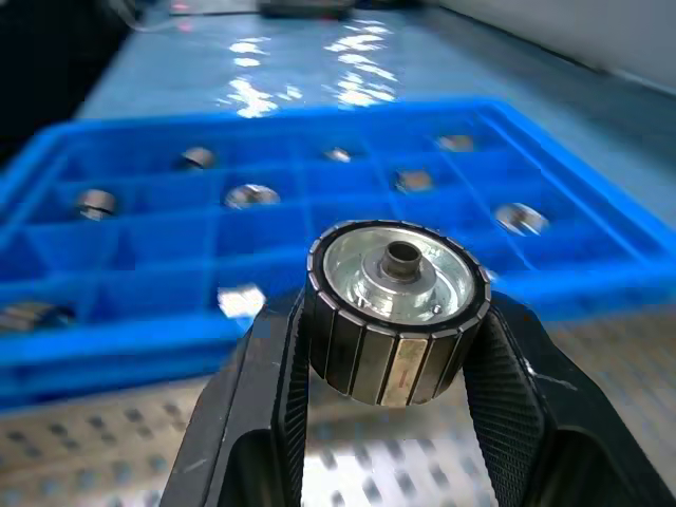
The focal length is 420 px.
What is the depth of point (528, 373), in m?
0.07
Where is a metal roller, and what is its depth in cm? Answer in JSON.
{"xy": [397, 296], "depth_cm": 7.6}
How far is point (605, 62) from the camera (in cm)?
58.4
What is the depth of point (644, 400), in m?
0.20
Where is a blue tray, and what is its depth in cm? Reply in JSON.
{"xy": [604, 237], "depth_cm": 22.7}
